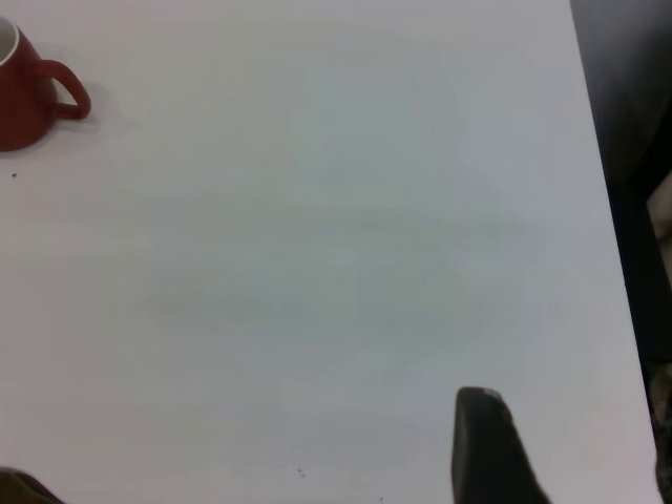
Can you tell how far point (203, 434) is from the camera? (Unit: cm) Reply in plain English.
From the lens, point (203, 434) is about 45.3 cm away.
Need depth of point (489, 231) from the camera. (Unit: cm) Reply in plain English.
The photo places point (489, 231) at a depth of 53.8 cm.
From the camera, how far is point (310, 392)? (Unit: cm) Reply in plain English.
Seen from the camera, point (310, 392) lies at a depth of 46.9 cm.
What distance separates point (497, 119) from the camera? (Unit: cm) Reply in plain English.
In camera coordinates, point (497, 119) has a depth of 59.6 cm.
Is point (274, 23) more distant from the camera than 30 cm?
Yes.
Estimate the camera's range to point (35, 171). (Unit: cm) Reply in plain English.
The z-distance from the camera to point (35, 171) is 55.3 cm.
